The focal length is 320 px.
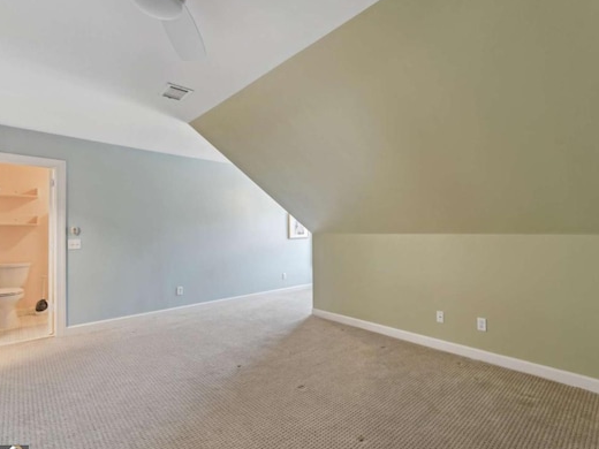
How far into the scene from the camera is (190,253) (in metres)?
5.10

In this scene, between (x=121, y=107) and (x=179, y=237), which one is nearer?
(x=121, y=107)

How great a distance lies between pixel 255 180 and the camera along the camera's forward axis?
4188mm

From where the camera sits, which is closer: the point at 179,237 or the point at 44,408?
the point at 44,408

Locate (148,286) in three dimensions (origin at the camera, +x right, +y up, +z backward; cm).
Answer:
(-211, -87, -469)

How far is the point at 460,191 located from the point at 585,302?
1.25 metres

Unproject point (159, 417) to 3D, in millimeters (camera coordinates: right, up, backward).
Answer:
(-916, -1276, -2201)

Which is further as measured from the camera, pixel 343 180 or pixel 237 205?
pixel 237 205

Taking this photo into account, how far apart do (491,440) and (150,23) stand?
10.3ft

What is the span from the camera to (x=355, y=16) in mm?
1815

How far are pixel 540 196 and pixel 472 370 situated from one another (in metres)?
1.56

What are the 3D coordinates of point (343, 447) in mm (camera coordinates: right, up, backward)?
(255, -1254, -1790)

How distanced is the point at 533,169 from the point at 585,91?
641 millimetres

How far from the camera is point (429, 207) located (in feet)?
9.79

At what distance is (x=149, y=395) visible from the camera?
2.51 meters

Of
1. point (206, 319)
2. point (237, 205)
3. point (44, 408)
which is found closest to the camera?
point (44, 408)

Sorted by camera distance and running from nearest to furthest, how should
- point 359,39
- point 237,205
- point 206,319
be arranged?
point 359,39
point 206,319
point 237,205

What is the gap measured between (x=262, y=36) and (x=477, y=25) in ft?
4.10

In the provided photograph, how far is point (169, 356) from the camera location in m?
3.29

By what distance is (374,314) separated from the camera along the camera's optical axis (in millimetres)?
3859

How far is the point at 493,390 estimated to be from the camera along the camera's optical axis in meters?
2.31

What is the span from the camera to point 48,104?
3181 millimetres

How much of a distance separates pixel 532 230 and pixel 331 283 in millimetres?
2542
